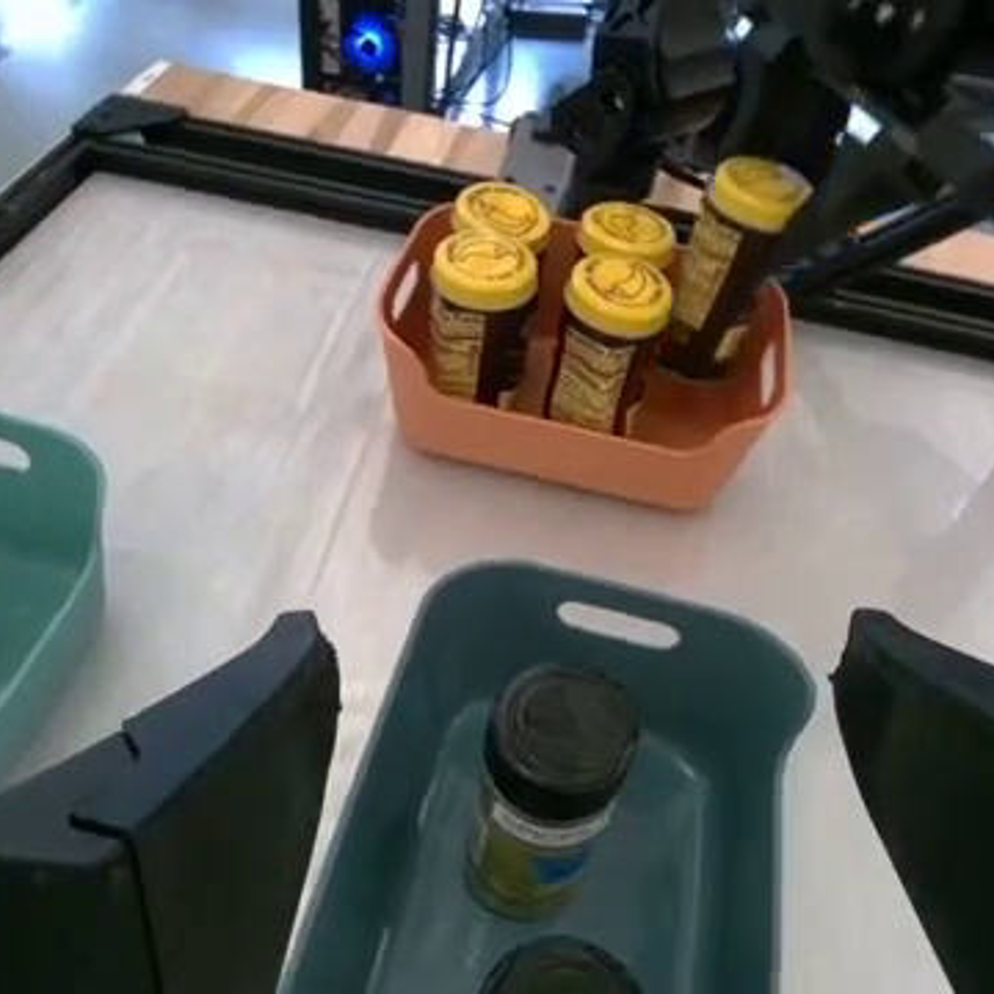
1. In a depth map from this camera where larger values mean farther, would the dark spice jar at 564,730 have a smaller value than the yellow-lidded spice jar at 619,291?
yes
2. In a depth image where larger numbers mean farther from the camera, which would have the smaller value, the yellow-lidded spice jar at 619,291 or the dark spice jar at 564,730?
the dark spice jar
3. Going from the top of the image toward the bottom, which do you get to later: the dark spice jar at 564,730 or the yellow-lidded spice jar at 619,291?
the dark spice jar
